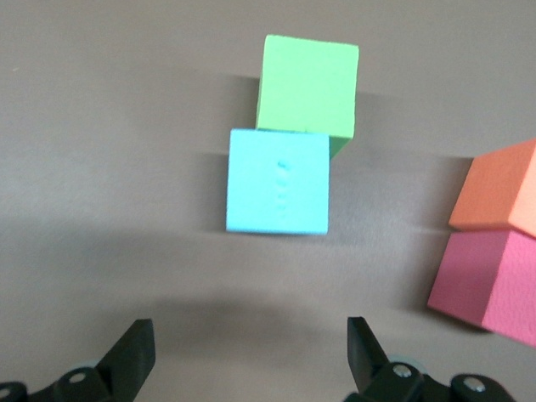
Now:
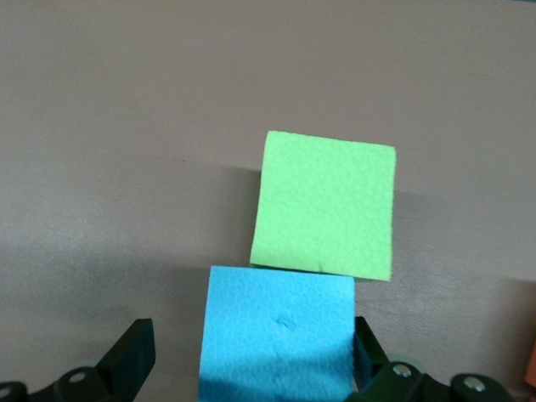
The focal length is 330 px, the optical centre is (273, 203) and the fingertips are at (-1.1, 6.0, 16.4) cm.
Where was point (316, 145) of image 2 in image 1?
[301, 45]
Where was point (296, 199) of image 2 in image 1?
[288, 84]
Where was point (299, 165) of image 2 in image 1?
[290, 60]
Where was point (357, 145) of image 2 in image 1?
[331, 45]
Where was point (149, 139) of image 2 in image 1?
[164, 53]
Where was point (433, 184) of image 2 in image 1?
[391, 86]
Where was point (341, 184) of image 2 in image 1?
[320, 73]
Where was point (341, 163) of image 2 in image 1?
[319, 58]
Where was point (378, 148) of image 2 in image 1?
[346, 47]
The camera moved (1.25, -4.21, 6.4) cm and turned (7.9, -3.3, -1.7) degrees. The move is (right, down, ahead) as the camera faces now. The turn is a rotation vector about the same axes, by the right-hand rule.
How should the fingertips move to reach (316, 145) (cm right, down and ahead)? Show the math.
In image 1: (301, 45)
Lens distortion: small
With the camera's turn undone = (301, 45) rotated by (-7.9, 3.3, 1.7) degrees = (322, 98)
Parallax in y = 98 - 145 = -47 px
Pixels from centre = 98 - 203 = -105 px
Depth = (focal length × move down - pixels from centre × move ahead) / parallax = (330 × (-4.21) - (-105) × 6.4) / (-47) = (-1389.3 - (-672)) / (-47) = -717.3 / (-47) = 15.3 cm
Right of the camera = (x - centre x) × depth / focal length = (316 - 273) × 15.3 / 330 = 2.0 cm
Down from the camera = (y - centre y) × depth / focal length = (145 - 203) × 15.3 / 330 = -2.7 cm
Offset = (right, down, depth) - fingertips = (2.0, -2.7, 15.3) - (-1.1, 6.0, 16.4) = (3.1, -8.7, -1.1) cm
Between the fingers? no
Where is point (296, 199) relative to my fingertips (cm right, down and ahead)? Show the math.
In image 1: (288, 84)
Lens distortion: small
With the camera's turn undone = (288, 84) rotated by (-7.9, 3.3, 1.7) degrees = (309, 134)
Parallax in y = 134 - 199 = -65 px
Pixels from centre = 134 - 203 = -69 px
Depth = (focal length × move down - pixels from centre × move ahead) / parallax = (330 × (-4.21) - (-69) × 6.4) / (-65) = (-1389.3 - (-441.6)) / (-65) = -947.7 / (-65) = 14.6 cm
Right of the camera = (x - centre x) × depth / focal length = (296 - 273) × 14.6 / 330 = 1.0 cm
Down from the camera = (y - centre y) × depth / focal length = (199 - 203) × 14.6 / 330 = -0.2 cm
Offset = (right, down, depth) - fingertips = (1.0, -0.2, 14.6) - (-1.1, 6.0, 16.4) = (2.1, -6.2, -1.8) cm
Between the fingers? no
